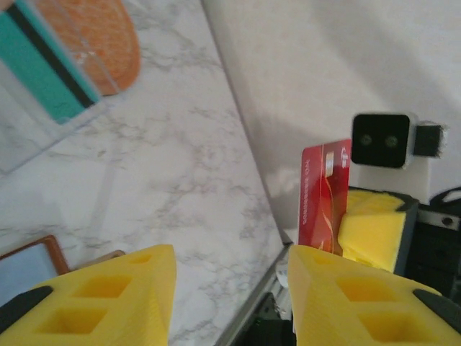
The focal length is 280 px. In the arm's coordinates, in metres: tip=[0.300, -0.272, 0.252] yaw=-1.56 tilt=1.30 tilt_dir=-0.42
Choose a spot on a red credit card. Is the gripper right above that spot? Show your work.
Red credit card: pixel (325, 161)
Spot straight below the gripper: left of the picture
Error right in the picture ≈ 0.032 m
Error up in the picture ≈ 0.047 m
Picture right, in the arm's axes = (cos(yaw), sin(yaw)) = (cos(-1.56), sin(-1.56)) = (0.011, -1.000)
Picture up, in the arm's axes = (-sin(yaw), cos(yaw)) = (1.000, 0.011)
Move = error right · picture right + error up · picture up = 0.032 · (0.011, -1.000) + 0.047 · (1.000, 0.011) = (0.047, -0.031) m
Target = tip + move = (0.300, -0.272) + (0.047, -0.031) = (0.347, -0.303) m
Distance to move = √(0.047² + (-0.031)²) = 0.056 m
Lined up (within 0.02 m)? 0.056 ≥ 0.02, so no
